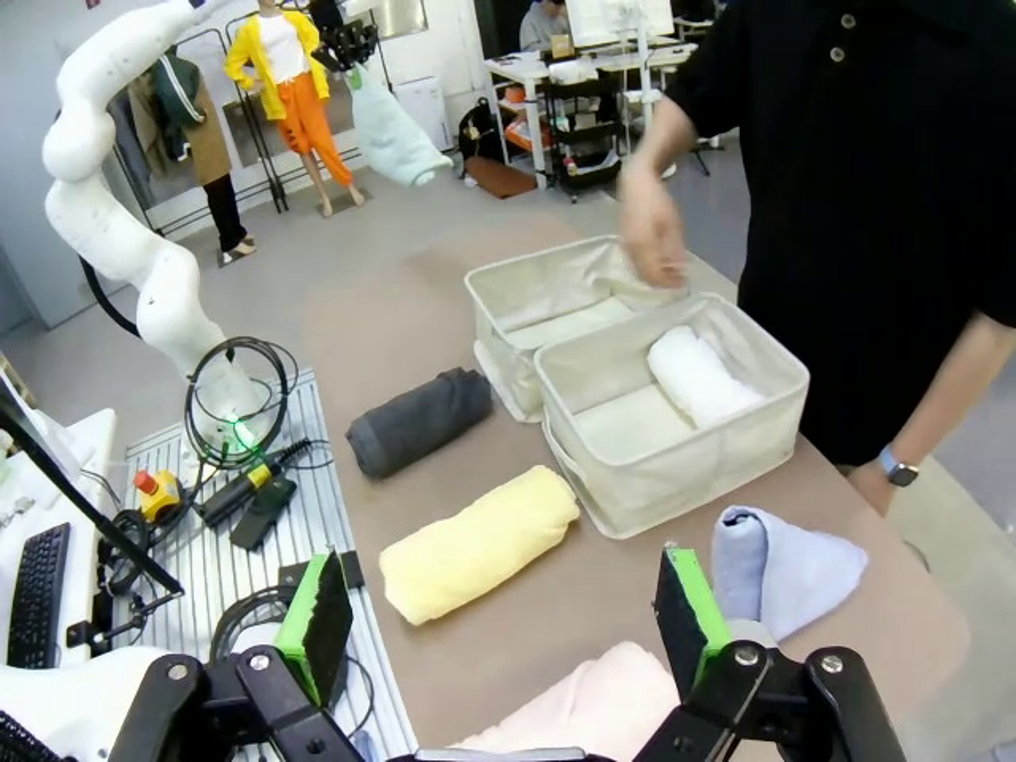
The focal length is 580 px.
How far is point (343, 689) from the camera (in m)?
0.70
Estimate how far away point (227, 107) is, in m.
3.44
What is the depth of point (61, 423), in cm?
248.1
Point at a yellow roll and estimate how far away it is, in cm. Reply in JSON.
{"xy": [461, 556], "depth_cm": 60.1}
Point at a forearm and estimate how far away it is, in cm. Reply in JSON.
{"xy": [981, 350], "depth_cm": 49.5}
